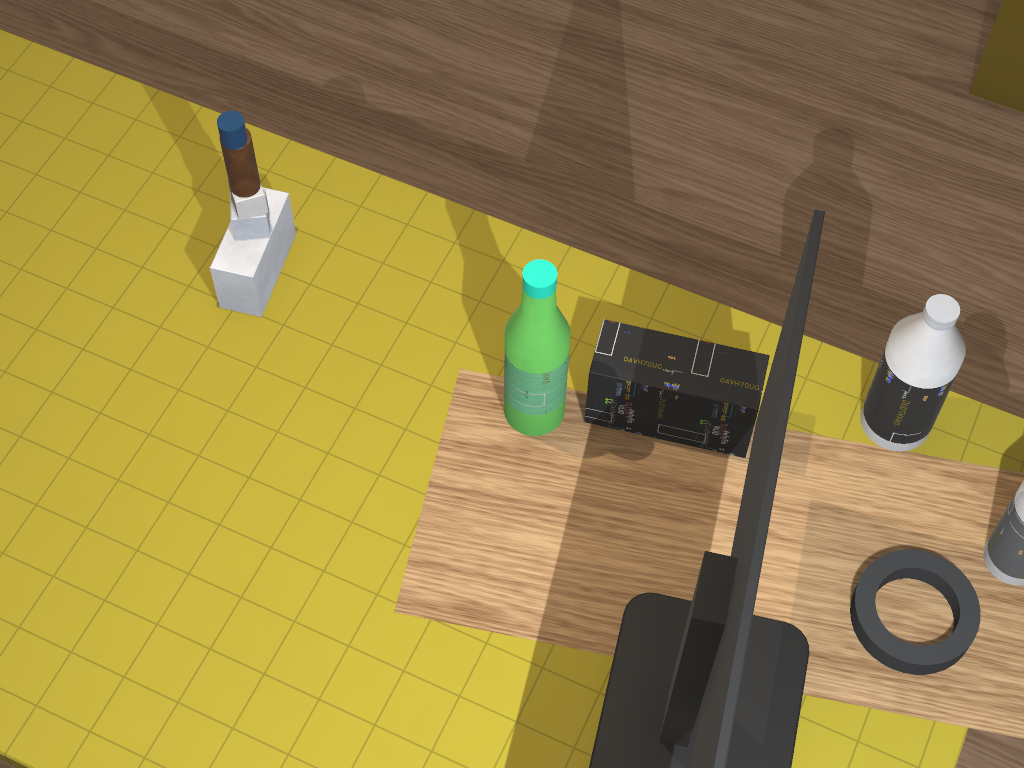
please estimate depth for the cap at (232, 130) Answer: 147 cm
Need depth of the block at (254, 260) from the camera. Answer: 160 cm
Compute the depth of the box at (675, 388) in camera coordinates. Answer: 150 cm
